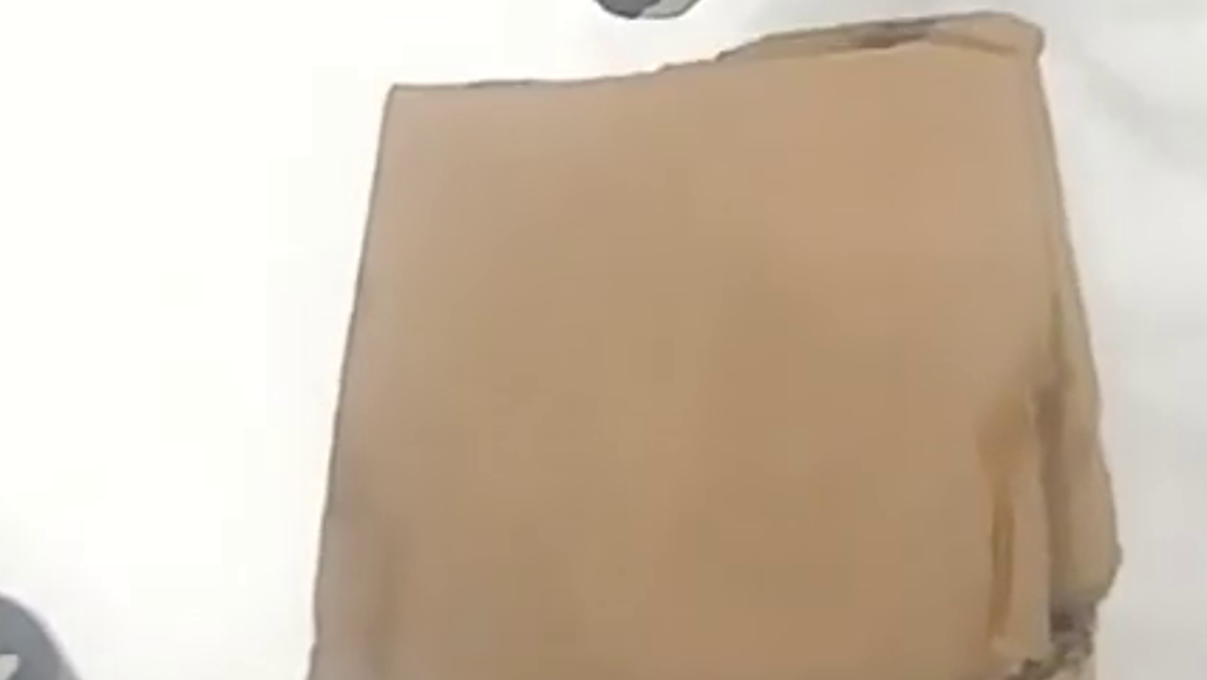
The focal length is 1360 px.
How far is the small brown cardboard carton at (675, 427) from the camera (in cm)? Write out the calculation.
True size ≈ 8.2 cm
Edges: (338, 427), (1097, 427)
Size in pixels = 1097 - 338 = 759 px
Distance = focal length × true size / size in pixels = 1360 × 8.2 / 759 = 14.7 cm
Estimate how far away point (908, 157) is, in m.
0.155
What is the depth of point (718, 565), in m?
0.136
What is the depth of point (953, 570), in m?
0.130
